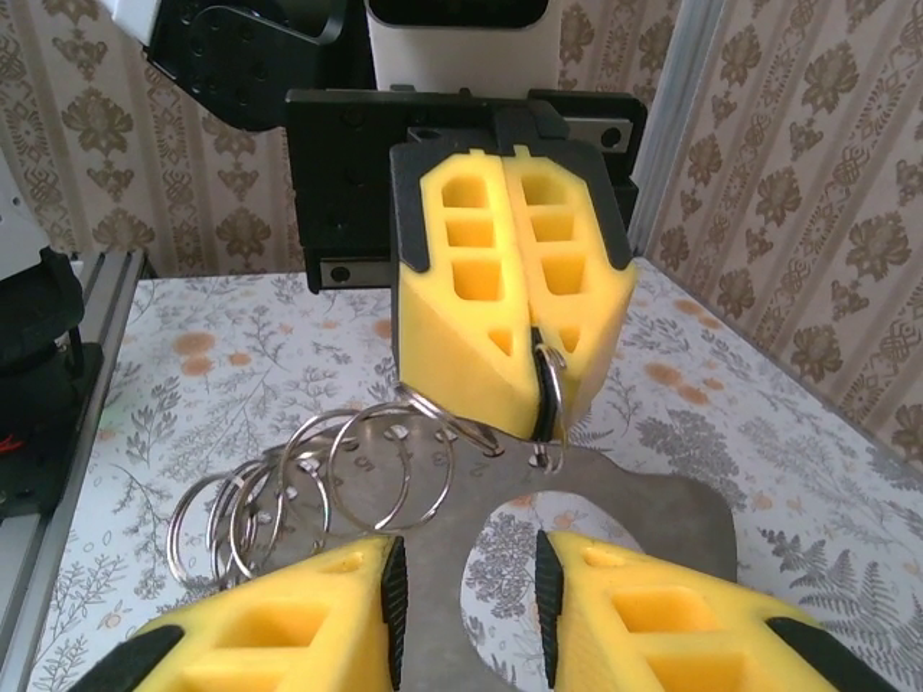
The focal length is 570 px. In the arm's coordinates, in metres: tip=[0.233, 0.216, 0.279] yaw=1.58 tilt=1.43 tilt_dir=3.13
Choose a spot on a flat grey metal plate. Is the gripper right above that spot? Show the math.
Flat grey metal plate: pixel (635, 498)
Where the gripper would land: below the image
Offset right in the image ≈ 0.177 m
Offset up in the image ≈ 0.262 m
Image right, in the arm's axes = (cos(yaw), sin(yaw)) = (cos(1.58), sin(1.58)) = (-0.009, 1.000)
Image up, in the arm's axes = (-sin(yaw), cos(yaw)) = (-1.000, -0.009)
Move = offset right * image right + offset up * image up = 0.177 * (-0.009, 1.000) + 0.262 * (-1.000, -0.009) = (-0.264, 0.175) m
New position = tip + move = (0.233, 0.216) + (-0.264, 0.175) = (-0.031, 0.391) m
Length of the move = sqrt((-0.264)^2 + 0.175^2) = 0.317 m
Lined up (within 0.02 m)? 0.317 >= 0.02, so no
